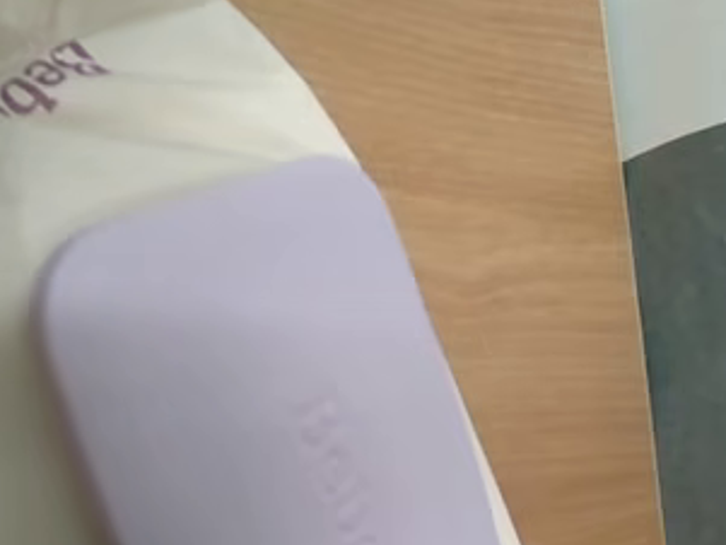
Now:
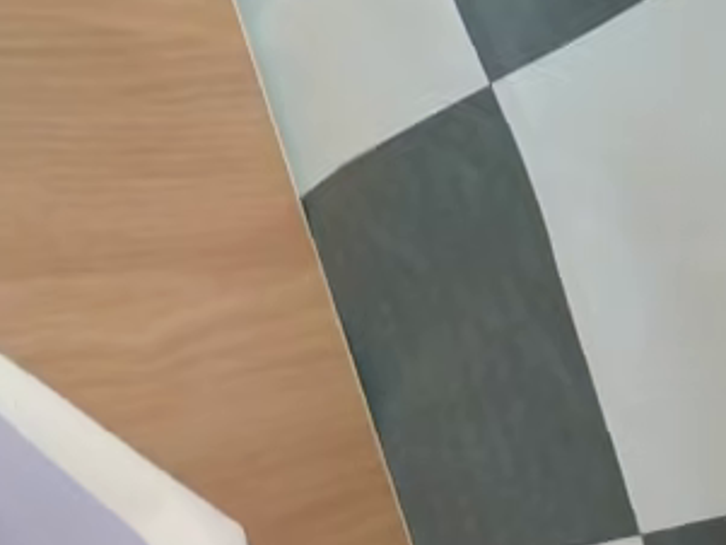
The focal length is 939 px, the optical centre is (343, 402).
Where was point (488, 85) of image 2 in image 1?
out of view
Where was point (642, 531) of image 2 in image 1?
out of view
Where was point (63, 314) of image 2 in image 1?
[403, 230]
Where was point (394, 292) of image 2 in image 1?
[708, 278]
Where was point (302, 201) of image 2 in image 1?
[624, 165]
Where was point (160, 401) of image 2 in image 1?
[472, 338]
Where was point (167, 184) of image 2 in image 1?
[510, 120]
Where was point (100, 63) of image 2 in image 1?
out of view
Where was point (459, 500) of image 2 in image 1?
out of view
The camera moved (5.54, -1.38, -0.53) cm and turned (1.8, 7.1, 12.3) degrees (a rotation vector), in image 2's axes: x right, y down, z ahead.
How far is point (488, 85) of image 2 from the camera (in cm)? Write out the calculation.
Match in image 1: out of view, so can't triangulate
Depth by eye ~ 30.6 cm
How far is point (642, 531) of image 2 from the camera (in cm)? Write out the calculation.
Match in image 1: out of view, so can't triangulate
Depth by eye ~ 29.0 cm
